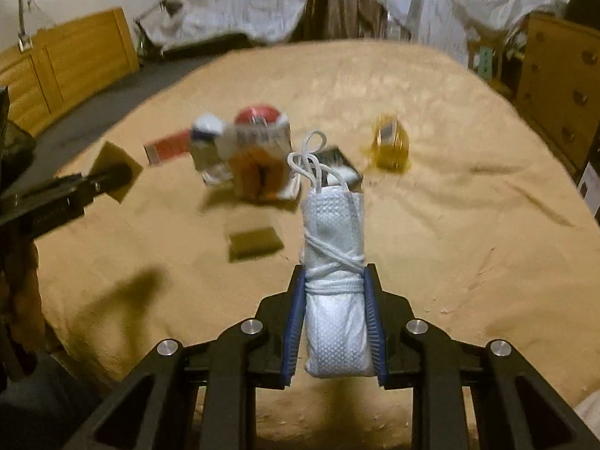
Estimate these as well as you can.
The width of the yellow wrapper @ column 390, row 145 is 0.048 meters.
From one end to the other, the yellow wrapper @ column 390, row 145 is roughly 0.073 meters.
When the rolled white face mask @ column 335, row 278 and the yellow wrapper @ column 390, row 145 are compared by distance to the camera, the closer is the rolled white face mask.
